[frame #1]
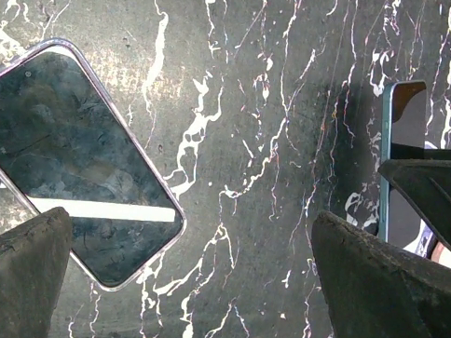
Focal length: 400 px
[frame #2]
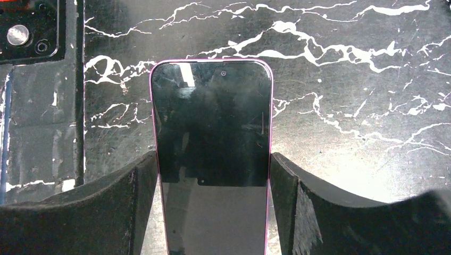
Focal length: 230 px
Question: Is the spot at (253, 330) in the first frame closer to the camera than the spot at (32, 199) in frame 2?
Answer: no

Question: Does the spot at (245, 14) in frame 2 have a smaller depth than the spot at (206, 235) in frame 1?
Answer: yes

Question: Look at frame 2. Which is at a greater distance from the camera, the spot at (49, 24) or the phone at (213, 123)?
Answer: the spot at (49, 24)

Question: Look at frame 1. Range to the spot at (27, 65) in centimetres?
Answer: 20.6 cm

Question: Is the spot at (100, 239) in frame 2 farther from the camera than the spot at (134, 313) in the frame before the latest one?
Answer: no

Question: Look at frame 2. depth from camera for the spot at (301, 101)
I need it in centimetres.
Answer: 19.6 cm

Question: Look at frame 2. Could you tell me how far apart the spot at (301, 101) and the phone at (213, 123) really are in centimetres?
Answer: 9.2 cm

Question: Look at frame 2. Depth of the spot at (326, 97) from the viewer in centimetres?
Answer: 19.6 cm

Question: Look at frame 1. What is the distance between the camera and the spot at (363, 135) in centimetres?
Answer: 38.3 cm

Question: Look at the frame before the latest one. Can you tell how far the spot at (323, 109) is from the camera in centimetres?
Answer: 34.9 cm

